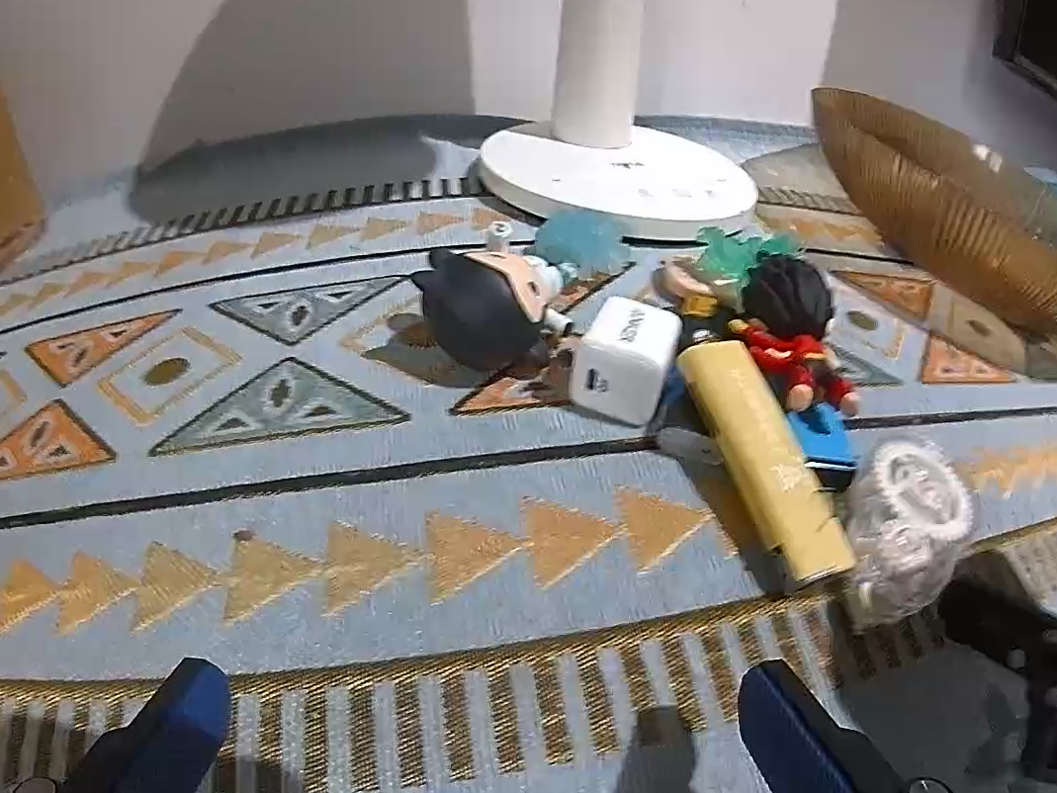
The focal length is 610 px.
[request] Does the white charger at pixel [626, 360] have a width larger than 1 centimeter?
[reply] Yes
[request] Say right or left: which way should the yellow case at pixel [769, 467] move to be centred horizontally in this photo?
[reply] Left
